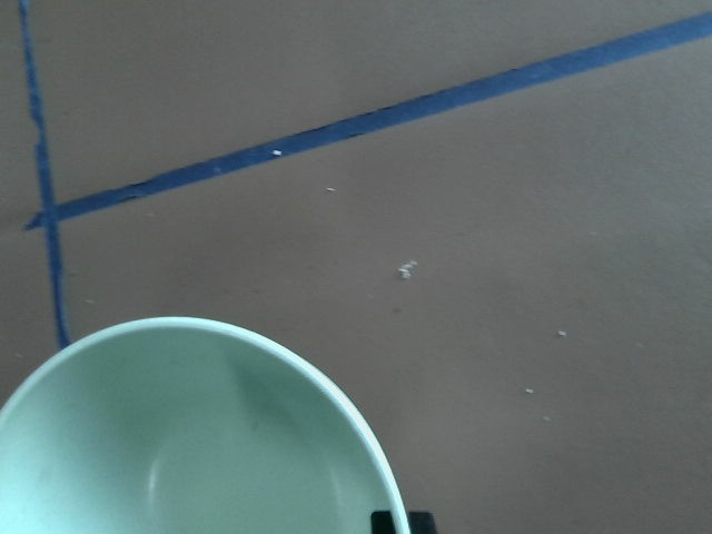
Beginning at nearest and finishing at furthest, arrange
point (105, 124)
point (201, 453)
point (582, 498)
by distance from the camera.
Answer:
1. point (201, 453)
2. point (582, 498)
3. point (105, 124)

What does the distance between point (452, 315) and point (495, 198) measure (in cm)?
5.8

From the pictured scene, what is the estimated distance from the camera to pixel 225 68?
0.281 meters

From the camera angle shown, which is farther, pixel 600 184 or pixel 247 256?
pixel 247 256

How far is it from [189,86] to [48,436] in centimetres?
19.6

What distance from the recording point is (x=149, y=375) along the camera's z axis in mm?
176

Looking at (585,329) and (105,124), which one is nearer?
(585,329)

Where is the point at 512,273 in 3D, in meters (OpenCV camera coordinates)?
(0.071, 0.004, 0.235)

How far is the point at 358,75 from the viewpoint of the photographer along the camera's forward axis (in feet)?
0.854

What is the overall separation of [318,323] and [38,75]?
0.237 meters

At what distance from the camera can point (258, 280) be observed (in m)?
0.268

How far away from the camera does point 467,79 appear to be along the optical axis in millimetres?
246

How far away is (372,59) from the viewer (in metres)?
0.259

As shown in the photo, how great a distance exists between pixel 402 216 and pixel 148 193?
0.478 feet

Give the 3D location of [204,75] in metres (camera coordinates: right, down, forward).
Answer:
(-0.085, -0.105, 0.284)

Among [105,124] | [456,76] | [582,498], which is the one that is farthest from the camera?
[105,124]

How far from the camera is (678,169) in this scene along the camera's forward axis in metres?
0.220

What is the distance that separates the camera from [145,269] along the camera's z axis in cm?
28.7

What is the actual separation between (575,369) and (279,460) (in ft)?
0.434

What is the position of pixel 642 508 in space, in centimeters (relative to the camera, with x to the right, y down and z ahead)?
(12.0, 10.2, 21.5)

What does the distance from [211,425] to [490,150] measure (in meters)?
0.169

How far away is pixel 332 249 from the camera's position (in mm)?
259

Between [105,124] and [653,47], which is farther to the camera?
[105,124]
